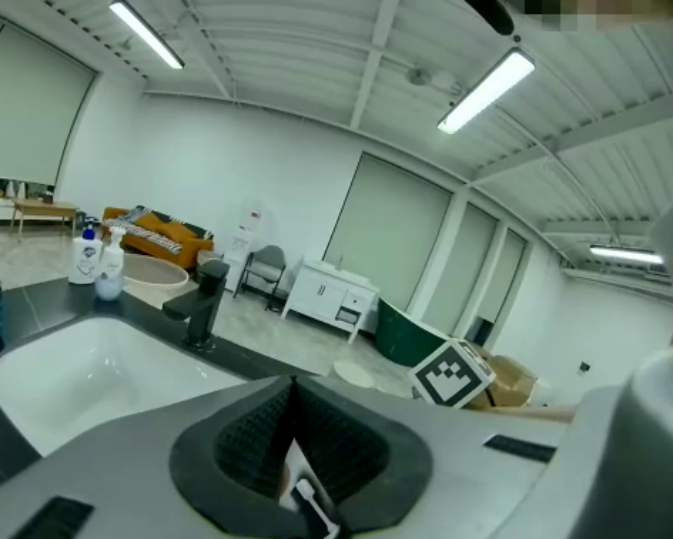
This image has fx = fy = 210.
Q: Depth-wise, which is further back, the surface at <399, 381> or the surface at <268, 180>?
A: The surface at <268, 180>
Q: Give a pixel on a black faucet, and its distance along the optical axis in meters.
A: <204, 304>, 0.34m
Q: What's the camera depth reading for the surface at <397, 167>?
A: Approximately 3.25m
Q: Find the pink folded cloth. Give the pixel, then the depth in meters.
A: Not in the image
